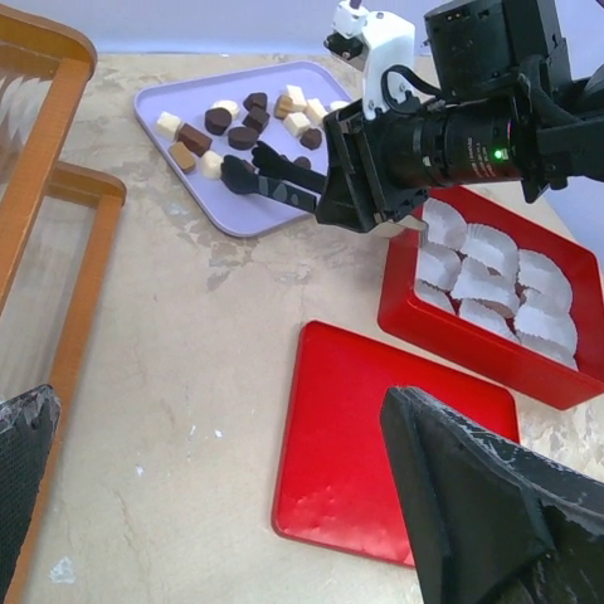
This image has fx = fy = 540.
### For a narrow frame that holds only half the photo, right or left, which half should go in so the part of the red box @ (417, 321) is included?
right

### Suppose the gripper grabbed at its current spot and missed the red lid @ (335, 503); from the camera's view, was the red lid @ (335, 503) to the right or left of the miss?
right

